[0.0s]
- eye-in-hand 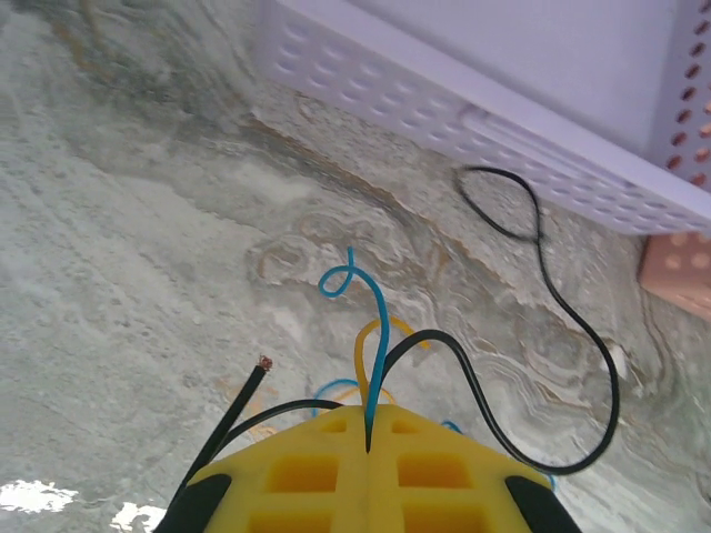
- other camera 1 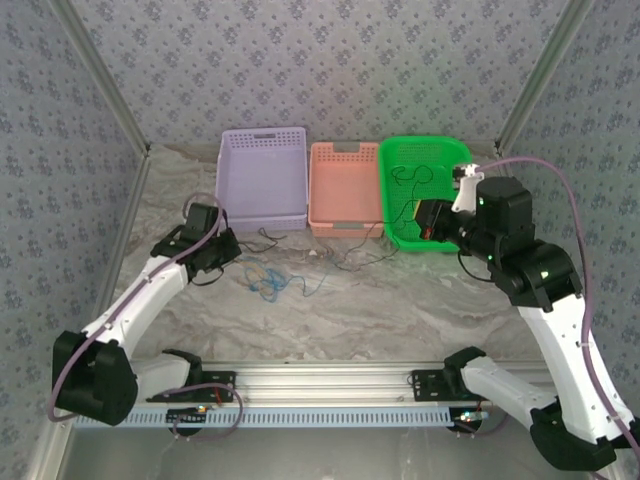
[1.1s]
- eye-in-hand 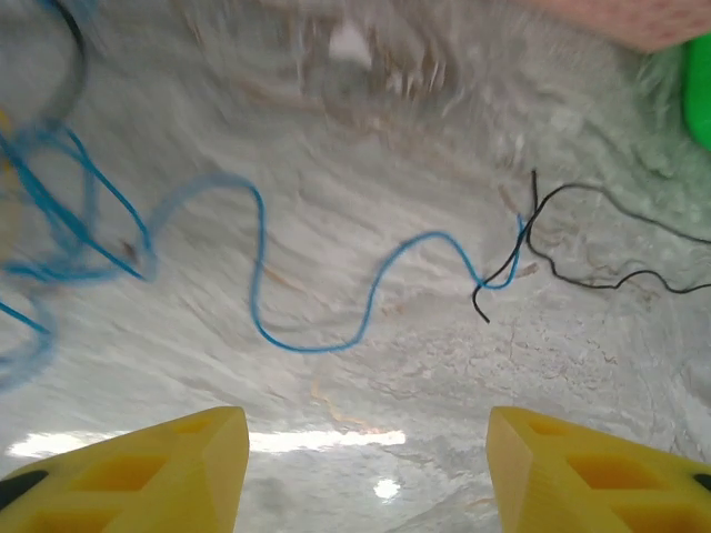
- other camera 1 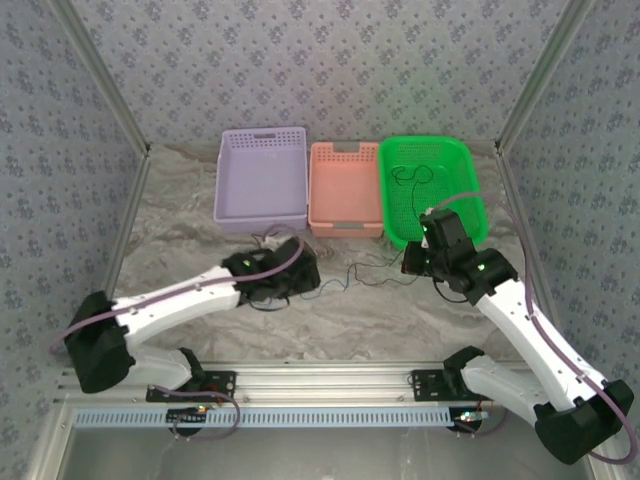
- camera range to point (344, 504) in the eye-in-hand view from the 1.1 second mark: 213 mm
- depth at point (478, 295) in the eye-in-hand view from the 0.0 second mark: 234 mm
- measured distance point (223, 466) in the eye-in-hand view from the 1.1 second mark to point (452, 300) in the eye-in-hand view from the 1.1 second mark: 166 mm
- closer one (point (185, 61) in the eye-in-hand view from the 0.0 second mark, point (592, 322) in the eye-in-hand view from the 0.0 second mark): point (185, 61) in the eye-in-hand view from the 0.0 second mark
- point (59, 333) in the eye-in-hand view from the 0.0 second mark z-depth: 172 mm
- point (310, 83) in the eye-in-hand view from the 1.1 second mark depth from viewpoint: 196 mm
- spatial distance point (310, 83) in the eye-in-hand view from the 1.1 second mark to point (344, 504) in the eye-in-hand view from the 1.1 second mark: 201 mm
